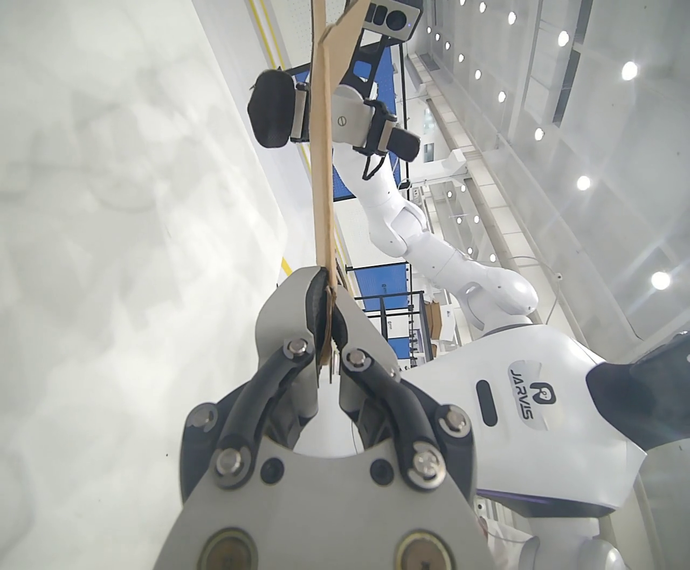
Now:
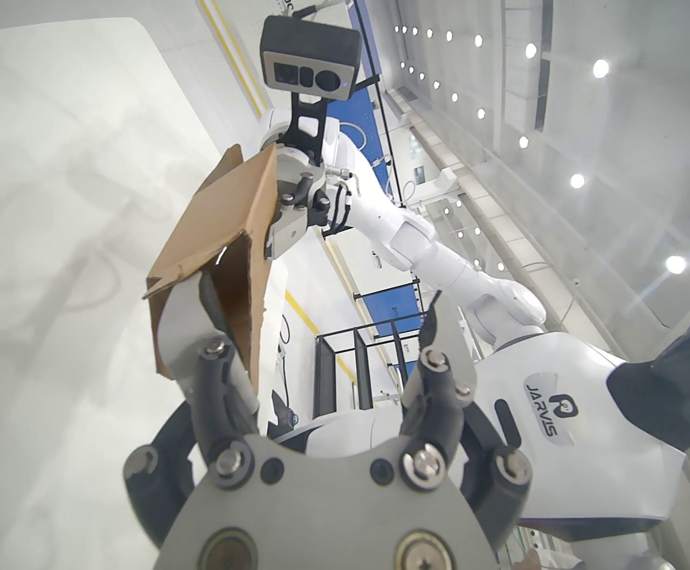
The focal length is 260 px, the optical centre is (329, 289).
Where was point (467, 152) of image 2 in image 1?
[481, 135]
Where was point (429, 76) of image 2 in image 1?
[455, 47]
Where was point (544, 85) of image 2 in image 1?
[570, 78]
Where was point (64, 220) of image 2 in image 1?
[63, 140]
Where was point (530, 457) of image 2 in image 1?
[504, 435]
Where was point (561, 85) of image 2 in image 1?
[587, 81]
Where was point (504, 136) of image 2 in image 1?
[521, 124]
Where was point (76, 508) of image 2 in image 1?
[63, 444]
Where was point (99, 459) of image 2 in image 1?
[90, 396]
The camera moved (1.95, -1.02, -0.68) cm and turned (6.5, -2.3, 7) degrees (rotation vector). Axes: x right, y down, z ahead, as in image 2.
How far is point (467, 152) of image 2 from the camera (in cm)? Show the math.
Same point in image 1: (481, 135)
Lens distortion: small
Without the rotation = (481, 135) rotated by (-6.5, 2.3, -7) degrees = (468, 153)
Disparity in x = 468 - 467 = 1 px, too small to triangulate
Depth ~ 508.4 cm
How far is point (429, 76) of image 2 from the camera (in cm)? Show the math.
Same point in image 1: (455, 47)
Lens distortion: too large to triangulate
Depth ~ 519.3 cm
